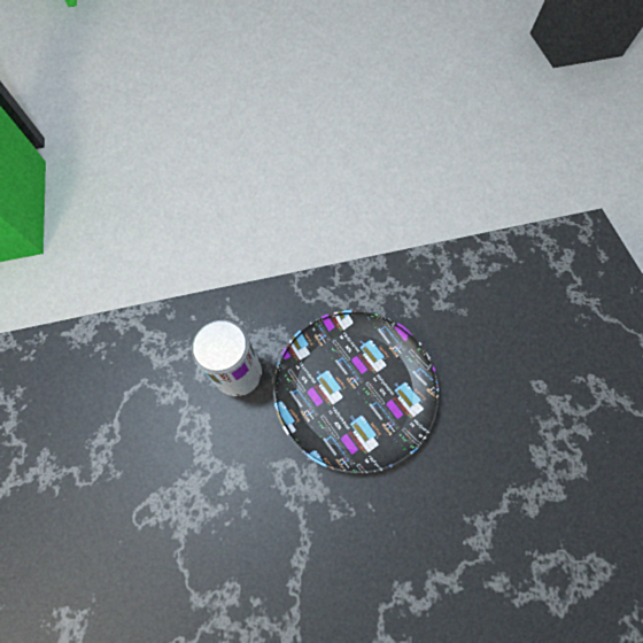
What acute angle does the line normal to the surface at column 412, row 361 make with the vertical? 23 degrees.
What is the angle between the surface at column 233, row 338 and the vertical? 90 degrees.
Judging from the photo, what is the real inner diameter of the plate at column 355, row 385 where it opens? 8.6 in.
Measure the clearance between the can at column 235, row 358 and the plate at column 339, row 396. 0.8 in.
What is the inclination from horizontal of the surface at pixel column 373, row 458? 26 degrees.
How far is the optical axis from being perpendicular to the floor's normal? 67 degrees.
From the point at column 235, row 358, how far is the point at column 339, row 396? 6.7 in.
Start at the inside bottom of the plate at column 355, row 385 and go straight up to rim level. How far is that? 0.7 in.
